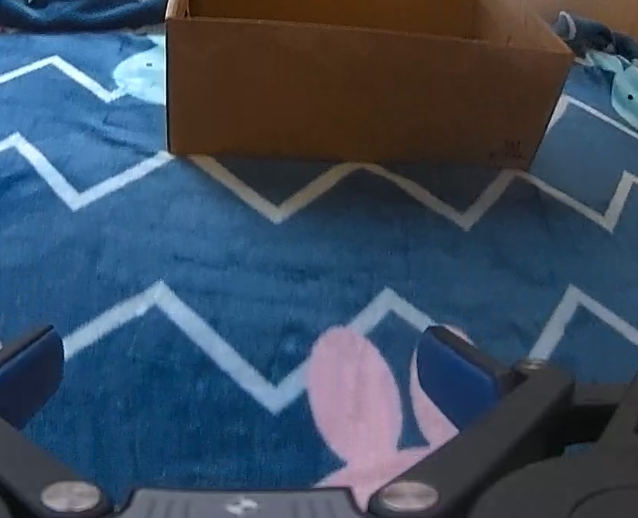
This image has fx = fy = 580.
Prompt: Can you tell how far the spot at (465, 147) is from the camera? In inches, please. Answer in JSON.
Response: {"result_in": 19.6}

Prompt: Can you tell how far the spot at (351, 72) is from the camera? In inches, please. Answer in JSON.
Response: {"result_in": 16.7}

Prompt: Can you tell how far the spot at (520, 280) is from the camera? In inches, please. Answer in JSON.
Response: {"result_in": 16.7}

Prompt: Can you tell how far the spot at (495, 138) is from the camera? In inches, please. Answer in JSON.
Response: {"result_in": 19.5}

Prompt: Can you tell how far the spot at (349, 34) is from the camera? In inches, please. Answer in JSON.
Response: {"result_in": 15.7}

